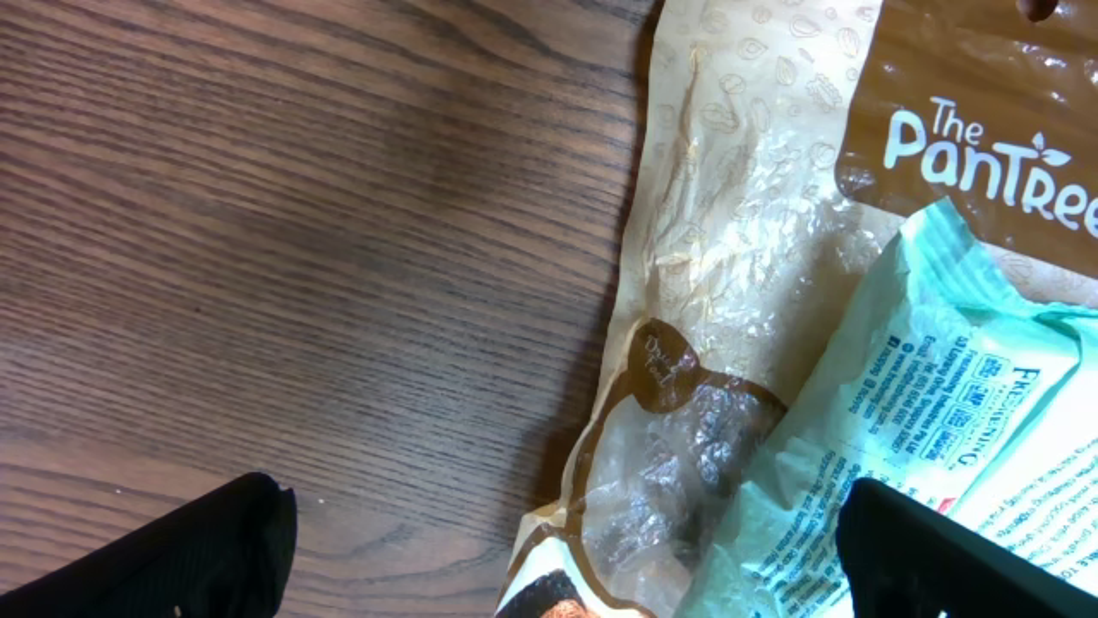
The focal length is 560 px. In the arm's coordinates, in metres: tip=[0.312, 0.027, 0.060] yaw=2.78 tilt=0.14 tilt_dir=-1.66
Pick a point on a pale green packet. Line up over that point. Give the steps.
Pale green packet: pixel (954, 369)
Going straight down, the gripper lands at: (556, 352)
Error right in the picture ≈ 0.066 m
Error up in the picture ≈ 0.026 m, after correcting for the viewing angle (in raw pixels, the point is below the landing spot)
Picture right, in the arm's axes = (cos(yaw), sin(yaw)) = (cos(2.78), sin(2.78)) = (-0.935, 0.354)
Picture up, in the arm's axes = (-sin(yaw), cos(yaw)) = (-0.354, -0.935)
Move = error right × picture right + error up × picture up = 0.066 × (-0.935, 0.354) + 0.026 × (-0.354, -0.935) = (-0.071, -0.001) m
New position = tip + move = (0.312, 0.027) + (-0.071, -0.001) = (0.241, 0.026) m
Distance to move = √((-0.071)² + (-0.001)²) = 0.071 m
Lined up to begin with (within 0.02 m)? 0.071 ≥ 0.02, so no
